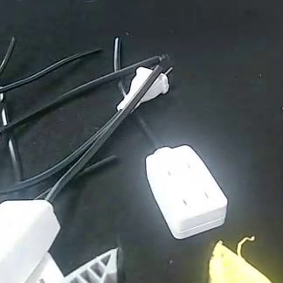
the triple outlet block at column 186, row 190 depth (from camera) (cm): 20.5
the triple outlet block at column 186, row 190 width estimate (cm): 3.3
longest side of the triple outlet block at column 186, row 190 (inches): 2.1
